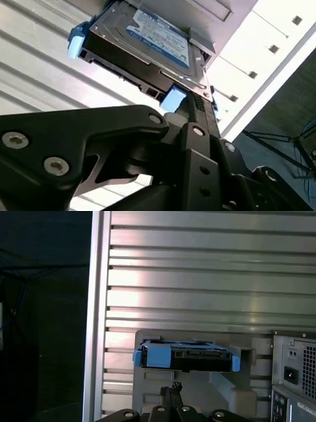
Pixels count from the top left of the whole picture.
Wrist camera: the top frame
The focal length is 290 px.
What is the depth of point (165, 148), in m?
0.11
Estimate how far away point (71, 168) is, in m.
0.07
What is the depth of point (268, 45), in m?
0.35
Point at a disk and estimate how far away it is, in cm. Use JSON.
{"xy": [150, 38], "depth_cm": 24.1}
